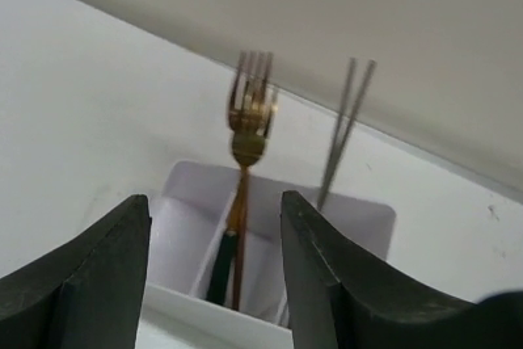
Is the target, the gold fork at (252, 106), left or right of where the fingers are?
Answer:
Right
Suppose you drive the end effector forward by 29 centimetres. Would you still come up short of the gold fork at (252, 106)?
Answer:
No
